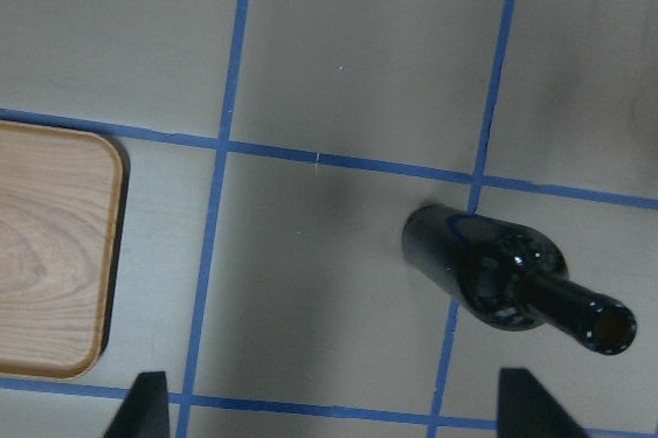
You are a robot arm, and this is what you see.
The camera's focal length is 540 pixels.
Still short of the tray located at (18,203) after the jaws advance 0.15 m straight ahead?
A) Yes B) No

A

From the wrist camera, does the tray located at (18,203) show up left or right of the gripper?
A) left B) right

A

